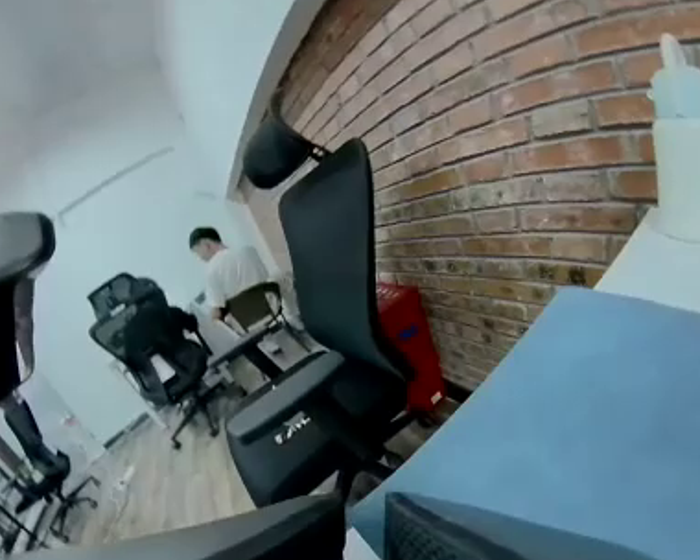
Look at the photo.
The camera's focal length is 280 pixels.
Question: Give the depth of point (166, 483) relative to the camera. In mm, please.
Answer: Point (166, 483) sits 1276 mm from the camera.

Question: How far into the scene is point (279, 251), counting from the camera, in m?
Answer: Seen from the camera, point (279, 251) lies at a depth of 2.56 m.

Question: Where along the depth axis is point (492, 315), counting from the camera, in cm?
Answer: The camera sees point (492, 315) at a depth of 78 cm.

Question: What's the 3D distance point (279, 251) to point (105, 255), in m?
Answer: The straight-line distance between point (279, 251) and point (105, 255) is 1.78 m.

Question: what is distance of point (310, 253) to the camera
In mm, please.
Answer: Looking through the camera, point (310, 253) is about 878 mm away.

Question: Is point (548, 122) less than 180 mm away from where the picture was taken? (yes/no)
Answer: No.

